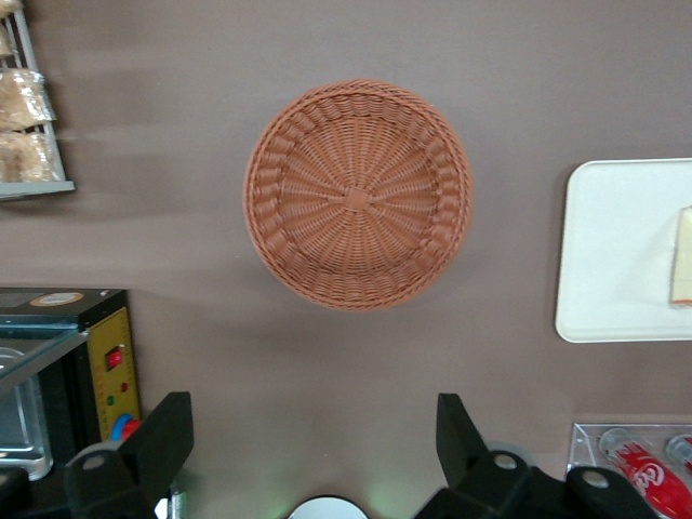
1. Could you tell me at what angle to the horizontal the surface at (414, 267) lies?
approx. 49 degrees
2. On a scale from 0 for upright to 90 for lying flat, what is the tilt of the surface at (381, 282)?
approx. 42 degrees
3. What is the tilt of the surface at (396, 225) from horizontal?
approx. 1 degree
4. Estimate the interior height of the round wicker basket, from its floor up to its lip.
approx. 47 mm
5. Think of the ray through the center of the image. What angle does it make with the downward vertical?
approx. 13 degrees
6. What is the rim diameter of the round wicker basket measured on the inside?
approx. 273 mm
